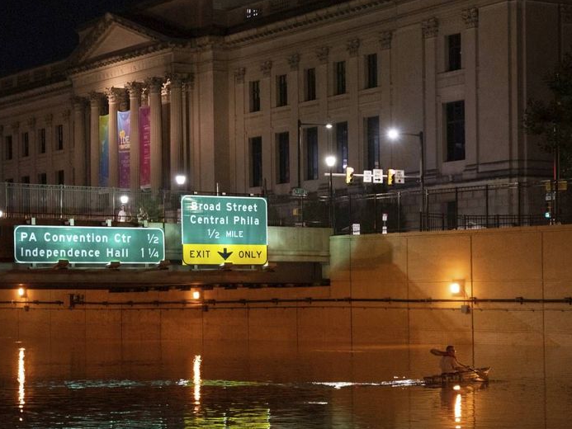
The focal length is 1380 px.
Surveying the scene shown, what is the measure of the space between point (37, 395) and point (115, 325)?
36280mm

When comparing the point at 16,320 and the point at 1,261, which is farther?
the point at 16,320

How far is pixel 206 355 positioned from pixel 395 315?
9.42m

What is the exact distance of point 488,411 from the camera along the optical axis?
106 feet

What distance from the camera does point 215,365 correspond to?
50314 mm

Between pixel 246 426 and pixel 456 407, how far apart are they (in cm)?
591

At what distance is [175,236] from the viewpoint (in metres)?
56.5

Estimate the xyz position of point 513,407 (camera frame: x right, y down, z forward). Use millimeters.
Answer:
(5441, 4624, 32843)

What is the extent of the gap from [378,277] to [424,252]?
3.15 meters

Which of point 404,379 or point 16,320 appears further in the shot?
point 16,320

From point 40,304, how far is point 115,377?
34831 millimetres

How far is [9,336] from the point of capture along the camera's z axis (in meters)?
78.2

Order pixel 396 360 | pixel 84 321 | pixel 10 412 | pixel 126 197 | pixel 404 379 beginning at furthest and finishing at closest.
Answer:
pixel 84 321, pixel 126 197, pixel 396 360, pixel 404 379, pixel 10 412

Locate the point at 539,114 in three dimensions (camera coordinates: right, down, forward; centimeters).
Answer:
(1271, -503, 6901)

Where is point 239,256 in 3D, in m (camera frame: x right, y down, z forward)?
(-1.94, 1.75, 57.88)

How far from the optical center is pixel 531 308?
55340mm

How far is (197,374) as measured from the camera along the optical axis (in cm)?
4532

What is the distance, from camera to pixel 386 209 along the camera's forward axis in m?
69.0

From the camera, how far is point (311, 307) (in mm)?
65540

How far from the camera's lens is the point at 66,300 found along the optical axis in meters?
77.9

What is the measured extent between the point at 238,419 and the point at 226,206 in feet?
87.3

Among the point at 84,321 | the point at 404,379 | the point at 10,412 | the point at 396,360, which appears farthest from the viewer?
the point at 84,321

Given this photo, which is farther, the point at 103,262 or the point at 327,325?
the point at 327,325
